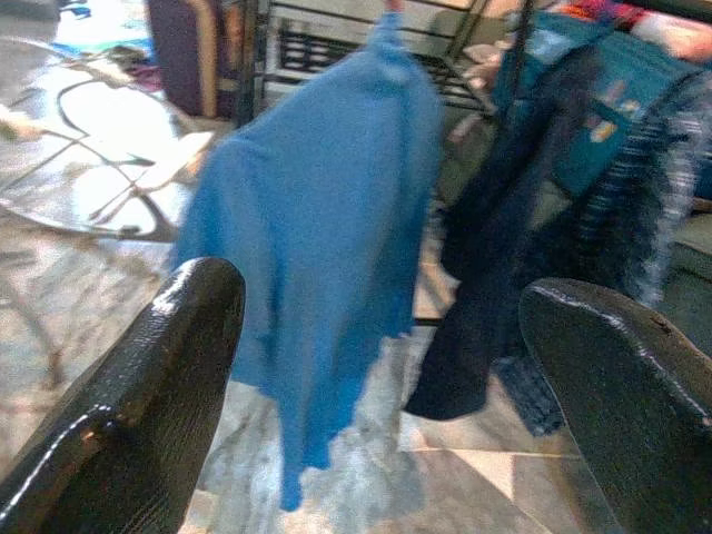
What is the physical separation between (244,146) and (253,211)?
0.145 ft

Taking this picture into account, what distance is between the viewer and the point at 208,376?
0.253 feet

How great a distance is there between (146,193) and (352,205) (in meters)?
0.809

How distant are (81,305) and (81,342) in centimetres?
10.1

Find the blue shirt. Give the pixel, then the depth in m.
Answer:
(324, 223), 0.360 m

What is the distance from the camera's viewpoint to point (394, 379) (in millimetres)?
1004

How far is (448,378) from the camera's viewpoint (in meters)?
0.443

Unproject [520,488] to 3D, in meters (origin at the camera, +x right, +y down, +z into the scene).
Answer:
(0.315, 0.441, 0.892)

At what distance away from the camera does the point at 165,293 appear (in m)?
0.077

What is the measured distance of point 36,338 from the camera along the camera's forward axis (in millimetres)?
878

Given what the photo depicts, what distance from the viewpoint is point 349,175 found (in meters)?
0.366

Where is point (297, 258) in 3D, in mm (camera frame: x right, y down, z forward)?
(-48, -5, 351)

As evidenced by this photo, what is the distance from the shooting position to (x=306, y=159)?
12.33 inches

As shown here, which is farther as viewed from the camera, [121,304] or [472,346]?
[121,304]

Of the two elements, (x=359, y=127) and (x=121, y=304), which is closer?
(x=359, y=127)

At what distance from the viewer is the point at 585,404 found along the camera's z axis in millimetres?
80

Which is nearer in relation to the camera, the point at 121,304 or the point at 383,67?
the point at 383,67

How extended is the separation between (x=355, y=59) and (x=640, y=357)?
0.307 meters
